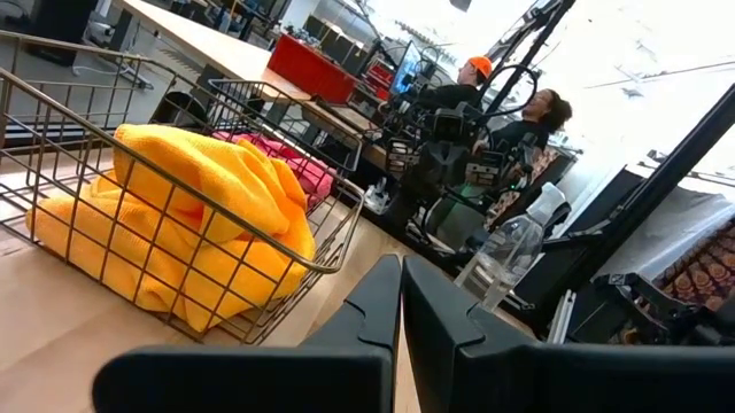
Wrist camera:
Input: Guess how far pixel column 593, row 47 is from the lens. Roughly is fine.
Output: About 420 cm
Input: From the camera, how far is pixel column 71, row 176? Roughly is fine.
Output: About 36 cm
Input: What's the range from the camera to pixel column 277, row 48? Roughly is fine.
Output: About 205 cm
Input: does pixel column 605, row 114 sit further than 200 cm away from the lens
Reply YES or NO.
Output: YES
